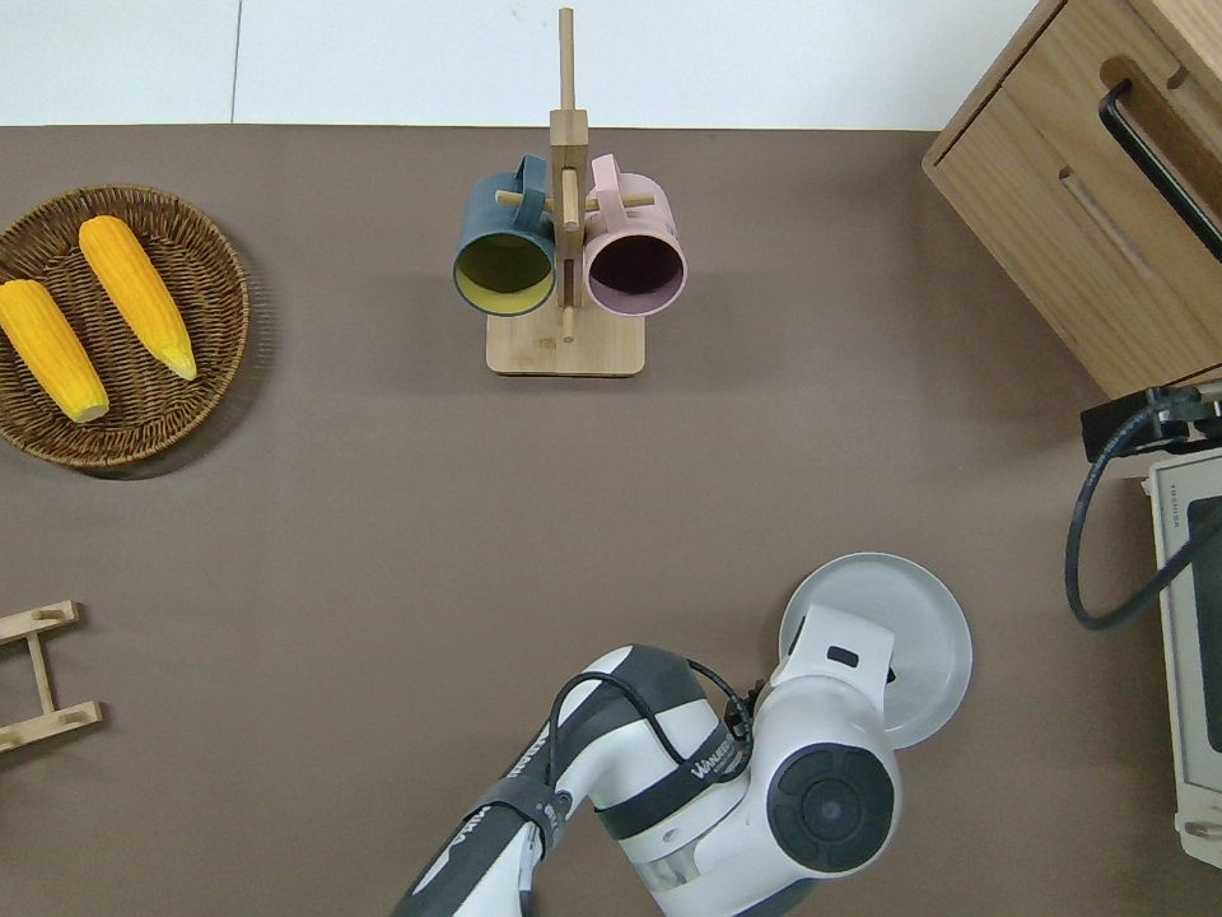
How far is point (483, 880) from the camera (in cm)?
43.7
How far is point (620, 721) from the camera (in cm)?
52.4
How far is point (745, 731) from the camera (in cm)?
72.4
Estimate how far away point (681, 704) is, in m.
0.543
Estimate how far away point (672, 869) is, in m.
0.520
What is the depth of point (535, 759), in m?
0.498
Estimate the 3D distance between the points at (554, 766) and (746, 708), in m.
0.325
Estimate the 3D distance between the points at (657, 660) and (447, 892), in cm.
18.8
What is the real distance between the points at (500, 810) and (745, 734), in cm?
31.2
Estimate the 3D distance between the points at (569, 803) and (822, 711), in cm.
15.5
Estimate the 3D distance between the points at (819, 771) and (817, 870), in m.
0.052
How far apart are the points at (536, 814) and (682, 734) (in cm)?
10.7
